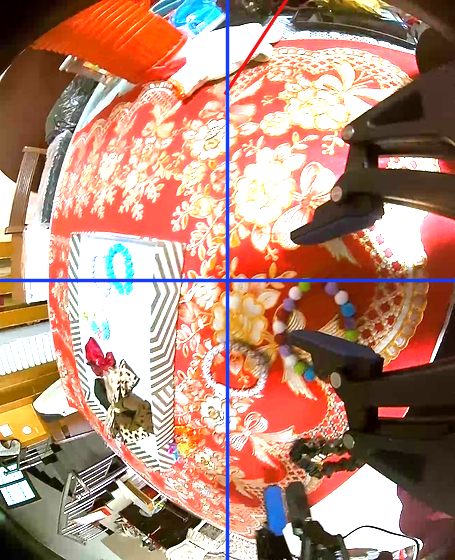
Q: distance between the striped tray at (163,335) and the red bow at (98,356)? ~20.1 cm
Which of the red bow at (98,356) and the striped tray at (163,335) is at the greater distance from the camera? the red bow
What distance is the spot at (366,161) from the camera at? ~6.0 cm
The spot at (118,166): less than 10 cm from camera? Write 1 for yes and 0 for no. 0
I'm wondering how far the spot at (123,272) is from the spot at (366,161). ~26.1 cm
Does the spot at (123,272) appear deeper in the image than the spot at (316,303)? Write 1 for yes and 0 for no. 1
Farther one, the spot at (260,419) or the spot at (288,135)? the spot at (260,419)
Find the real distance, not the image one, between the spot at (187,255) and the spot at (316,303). ~11.9 cm
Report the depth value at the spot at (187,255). ~19.0 cm
